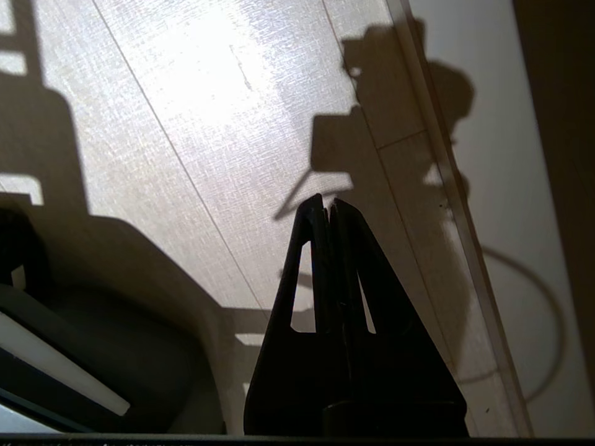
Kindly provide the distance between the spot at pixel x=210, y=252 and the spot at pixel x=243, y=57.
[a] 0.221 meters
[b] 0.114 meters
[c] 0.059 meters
a
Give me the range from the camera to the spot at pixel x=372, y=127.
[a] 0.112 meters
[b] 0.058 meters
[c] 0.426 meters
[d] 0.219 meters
c
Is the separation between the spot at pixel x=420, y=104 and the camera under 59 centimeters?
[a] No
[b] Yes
b
